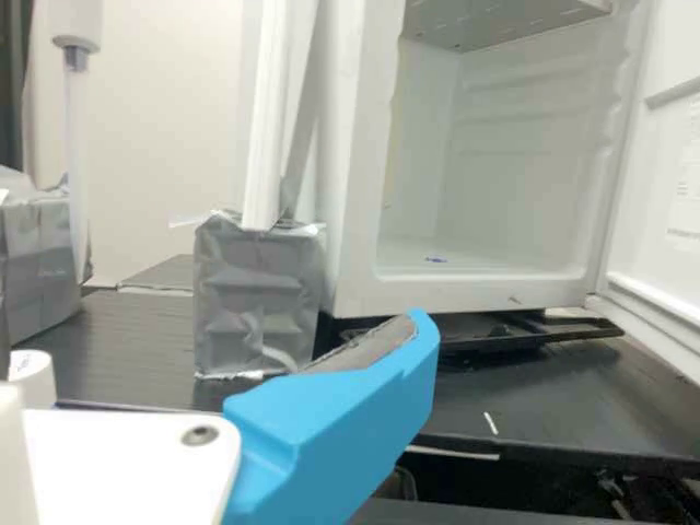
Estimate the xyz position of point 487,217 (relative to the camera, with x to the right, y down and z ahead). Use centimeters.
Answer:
(17.9, -6.1, 64.2)

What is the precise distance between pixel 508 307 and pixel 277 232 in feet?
0.832

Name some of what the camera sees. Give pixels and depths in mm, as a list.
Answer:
- white cap [33,375]: 251 mm

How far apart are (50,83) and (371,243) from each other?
1071mm

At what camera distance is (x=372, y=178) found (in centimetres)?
37.6

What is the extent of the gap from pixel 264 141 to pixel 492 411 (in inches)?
9.87

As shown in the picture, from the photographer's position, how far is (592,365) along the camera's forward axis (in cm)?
44.4

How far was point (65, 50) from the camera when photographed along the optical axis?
1.147 ft

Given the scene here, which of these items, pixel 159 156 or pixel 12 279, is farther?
pixel 159 156

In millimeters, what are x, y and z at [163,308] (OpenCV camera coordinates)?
(-202, 50, 508)

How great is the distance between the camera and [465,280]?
0.443 meters

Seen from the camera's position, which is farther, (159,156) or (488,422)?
(159,156)

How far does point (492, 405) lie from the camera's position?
34.7 centimetres

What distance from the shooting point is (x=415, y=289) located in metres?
0.417

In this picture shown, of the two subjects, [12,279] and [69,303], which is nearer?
[12,279]

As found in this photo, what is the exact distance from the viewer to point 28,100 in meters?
1.107

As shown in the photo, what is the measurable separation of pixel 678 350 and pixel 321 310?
27.2cm

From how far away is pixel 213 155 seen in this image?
1.105 m
